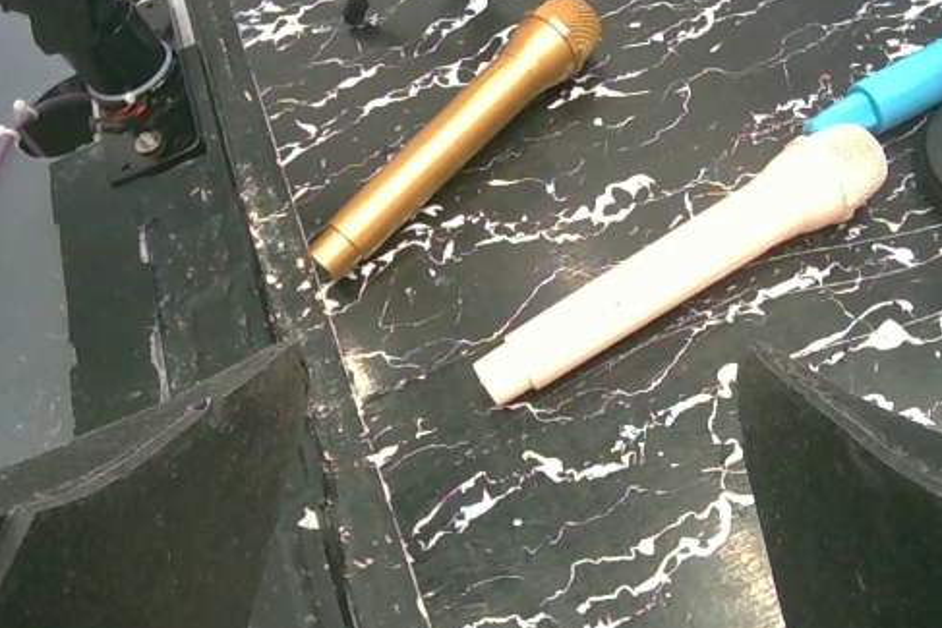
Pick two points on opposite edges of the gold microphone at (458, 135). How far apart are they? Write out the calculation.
True size ≈ 23.0 cm
Edges: (324, 270), (588, 6)
Size in pixels = √((588 - 324)² + (270 - 6)²) = 373 px
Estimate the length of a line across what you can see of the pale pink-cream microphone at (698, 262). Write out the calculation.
True size ≈ 23.2 cm
Edges: (494, 401), (876, 141)
Size in pixels = √((876 - 494)² + (401 - 141)²) = 462 px
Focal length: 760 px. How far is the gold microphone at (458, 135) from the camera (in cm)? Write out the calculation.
Distance = focal length × true size / size in pixels = 760 × 23.0 / 373 = 46.9 cm
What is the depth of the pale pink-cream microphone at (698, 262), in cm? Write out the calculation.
Distance = focal length × true size / size in pixels = 760 × 23.2 / 462 = 38.2 cm
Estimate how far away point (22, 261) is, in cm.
50.2
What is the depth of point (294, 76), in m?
0.554
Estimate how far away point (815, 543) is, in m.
0.109
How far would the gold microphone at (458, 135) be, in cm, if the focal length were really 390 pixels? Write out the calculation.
Distance = focal length × true size / size in pixels = 390 × 23.0 / 373 = 24.0 cm
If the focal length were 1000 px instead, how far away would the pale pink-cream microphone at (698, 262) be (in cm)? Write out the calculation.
Distance = focal length × true size / size in pixels = 1000 × 23.2 / 462 = 50.2 cm
